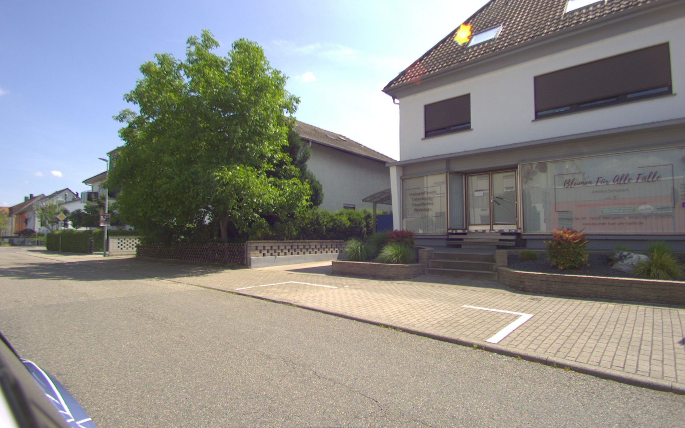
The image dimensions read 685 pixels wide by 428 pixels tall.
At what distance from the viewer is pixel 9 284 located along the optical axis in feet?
29.4

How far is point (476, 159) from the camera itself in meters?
12.7

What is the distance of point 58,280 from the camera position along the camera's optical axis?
10.2 metres

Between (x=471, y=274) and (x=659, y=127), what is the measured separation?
20.6ft

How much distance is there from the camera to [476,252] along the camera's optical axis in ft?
33.2

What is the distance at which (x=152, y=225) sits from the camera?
764 inches

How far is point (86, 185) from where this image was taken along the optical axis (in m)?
44.9

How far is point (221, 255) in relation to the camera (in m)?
15.8

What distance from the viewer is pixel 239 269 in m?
13.3

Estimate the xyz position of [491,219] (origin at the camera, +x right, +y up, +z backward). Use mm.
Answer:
(5533, -227, -12788)

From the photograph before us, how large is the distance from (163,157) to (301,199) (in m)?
5.73

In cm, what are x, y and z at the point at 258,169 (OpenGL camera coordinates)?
(-389, 210, -1762)

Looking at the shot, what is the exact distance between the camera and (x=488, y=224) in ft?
42.3

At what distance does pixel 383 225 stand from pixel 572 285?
1166 cm

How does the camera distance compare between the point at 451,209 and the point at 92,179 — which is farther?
the point at 92,179

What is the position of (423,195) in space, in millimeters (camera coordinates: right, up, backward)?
(3361, 654, -13820)

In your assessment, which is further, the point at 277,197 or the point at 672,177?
the point at 277,197

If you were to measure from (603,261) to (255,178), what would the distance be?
1104 centimetres

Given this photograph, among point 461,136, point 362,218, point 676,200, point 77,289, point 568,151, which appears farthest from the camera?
point 362,218

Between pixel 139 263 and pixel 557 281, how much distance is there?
59.4ft

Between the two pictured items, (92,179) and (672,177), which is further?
(92,179)

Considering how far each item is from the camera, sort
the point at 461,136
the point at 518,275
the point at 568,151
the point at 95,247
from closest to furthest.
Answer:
the point at 518,275, the point at 568,151, the point at 461,136, the point at 95,247

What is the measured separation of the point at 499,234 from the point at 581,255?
4611 millimetres
